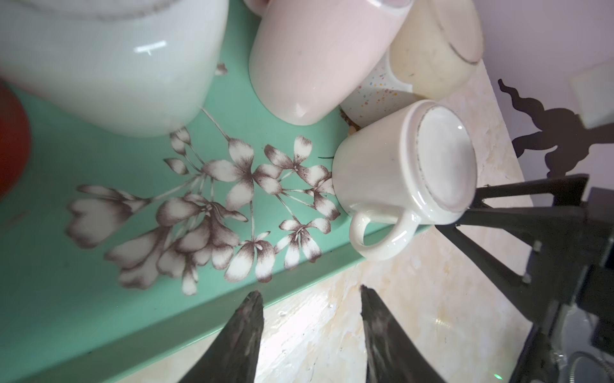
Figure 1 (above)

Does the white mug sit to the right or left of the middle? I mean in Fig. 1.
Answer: right
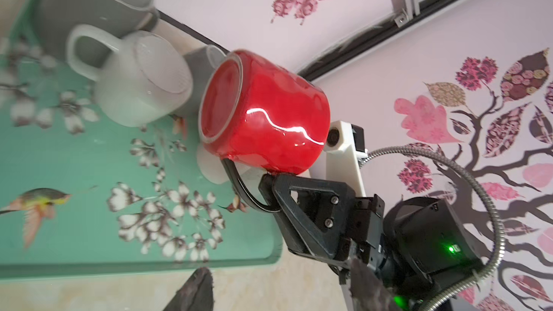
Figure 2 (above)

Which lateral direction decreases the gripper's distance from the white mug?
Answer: left
